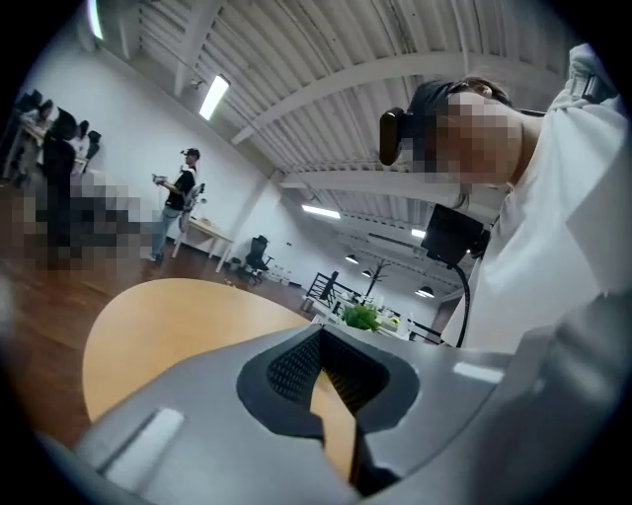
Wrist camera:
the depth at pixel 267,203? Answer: 3950 millimeters.
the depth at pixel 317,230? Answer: 5831 millimeters.
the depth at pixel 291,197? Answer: 4533 millimeters.
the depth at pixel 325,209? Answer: 3576 millimeters.
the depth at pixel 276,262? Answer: 4917 millimeters.
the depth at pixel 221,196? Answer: 3177 millimeters.
